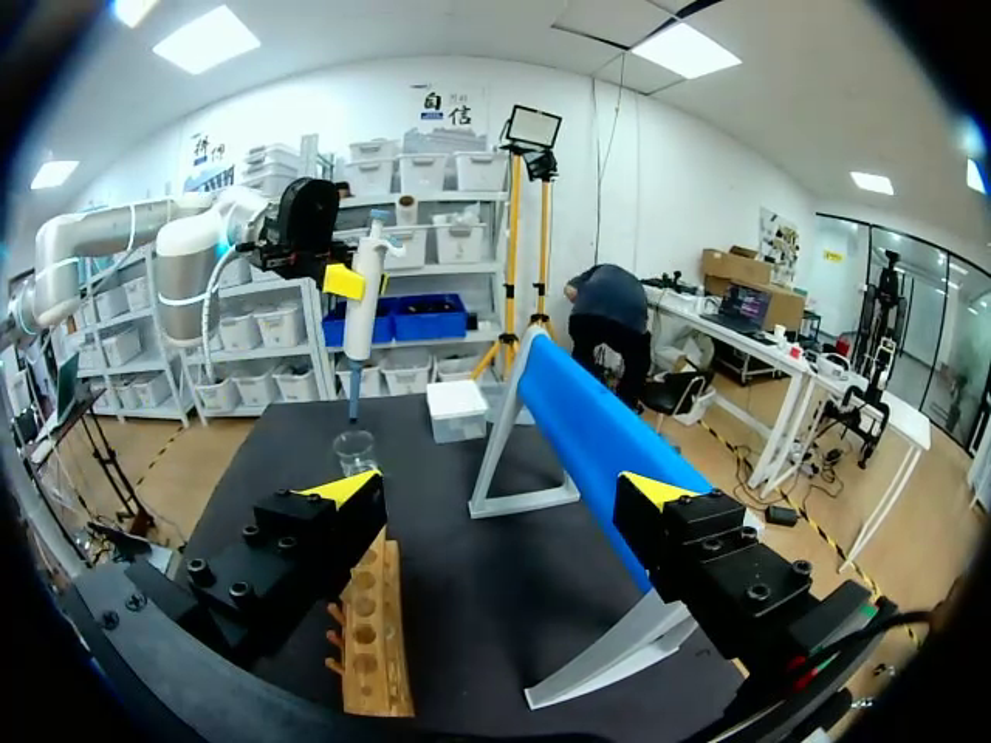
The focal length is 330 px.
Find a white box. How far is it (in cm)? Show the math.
Pixel: (456, 403)
Endpoints: (430, 414), (487, 406)
Apparent size = sqrt((487 - 430)^2 + (414 - 406)^2) = 58 px
Real size ≈ 10.5 cm
Distance = focal length * real size / apparent size = 330 * 10.5 / 58 = 59.7 cm
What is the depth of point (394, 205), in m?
1.905
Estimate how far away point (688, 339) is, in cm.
262.4
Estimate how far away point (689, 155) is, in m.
2.308
